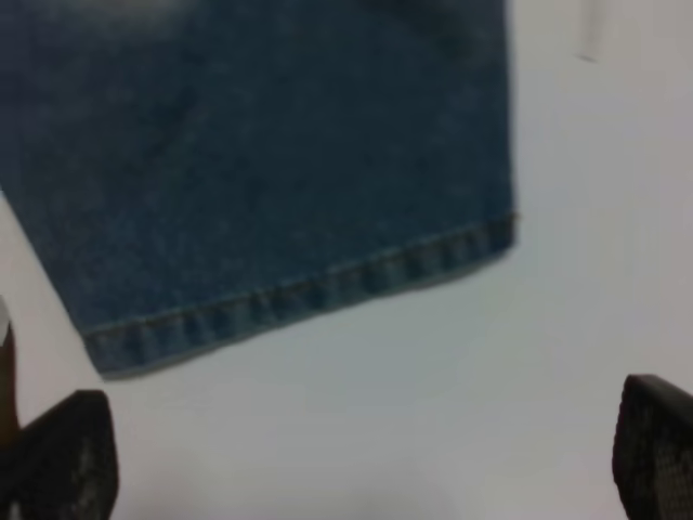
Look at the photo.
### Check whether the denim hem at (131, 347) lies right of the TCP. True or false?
false

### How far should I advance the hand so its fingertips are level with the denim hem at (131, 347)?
12.1 cm

